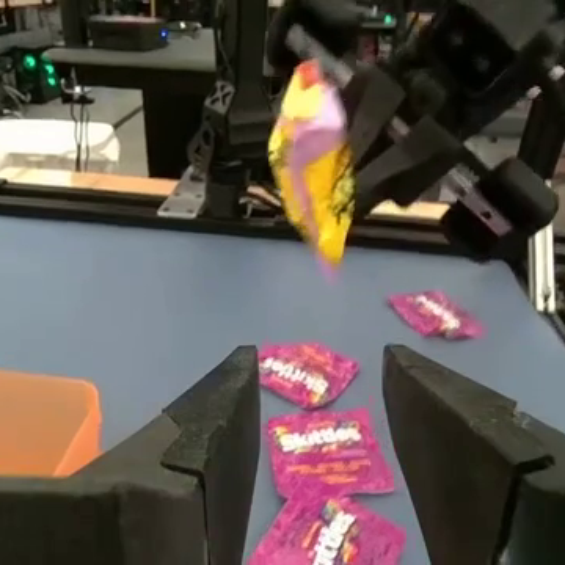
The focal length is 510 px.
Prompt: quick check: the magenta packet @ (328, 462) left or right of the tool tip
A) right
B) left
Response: A

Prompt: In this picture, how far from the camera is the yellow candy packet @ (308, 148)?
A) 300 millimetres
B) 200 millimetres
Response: B

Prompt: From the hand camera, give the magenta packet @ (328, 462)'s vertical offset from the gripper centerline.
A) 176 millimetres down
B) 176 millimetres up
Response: A

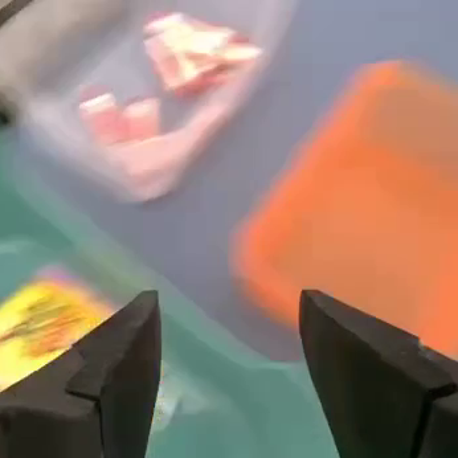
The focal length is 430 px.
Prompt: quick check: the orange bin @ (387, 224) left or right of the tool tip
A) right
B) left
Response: A

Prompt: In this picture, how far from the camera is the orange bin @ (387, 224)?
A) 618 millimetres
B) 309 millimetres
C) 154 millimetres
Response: B

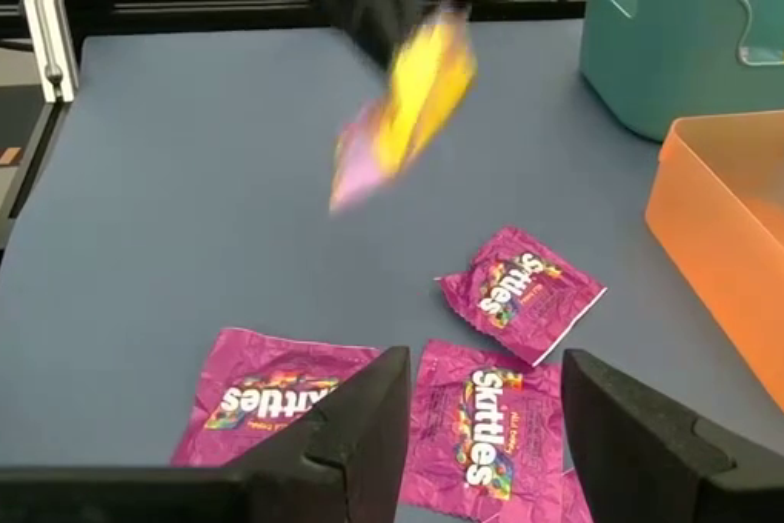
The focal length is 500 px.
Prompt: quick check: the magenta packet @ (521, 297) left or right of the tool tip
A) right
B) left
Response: A

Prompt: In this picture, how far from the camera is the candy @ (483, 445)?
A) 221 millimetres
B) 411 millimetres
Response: A

